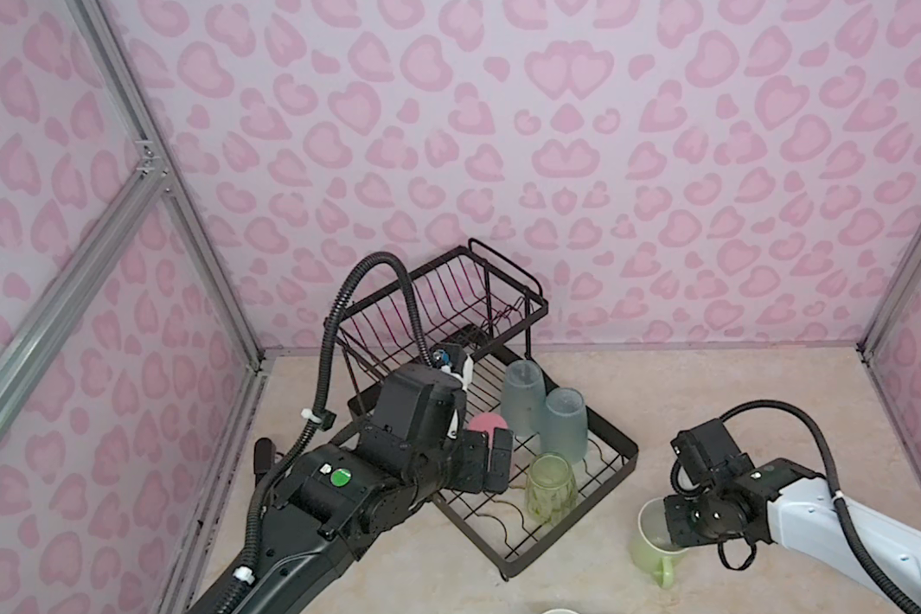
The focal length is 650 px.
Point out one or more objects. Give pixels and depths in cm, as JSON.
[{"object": "green transparent cup", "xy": [552, 482], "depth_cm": 91.9}]
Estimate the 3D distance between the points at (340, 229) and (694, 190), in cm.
57.5
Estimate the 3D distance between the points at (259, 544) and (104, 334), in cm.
57.9
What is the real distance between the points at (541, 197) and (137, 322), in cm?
62.9
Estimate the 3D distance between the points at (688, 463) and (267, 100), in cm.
75.6
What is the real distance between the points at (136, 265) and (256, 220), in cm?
19.5
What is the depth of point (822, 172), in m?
0.995
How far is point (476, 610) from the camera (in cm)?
91.0
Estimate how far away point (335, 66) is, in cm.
87.7
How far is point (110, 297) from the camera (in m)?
0.869
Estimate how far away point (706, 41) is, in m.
0.862
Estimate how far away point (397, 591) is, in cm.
93.4
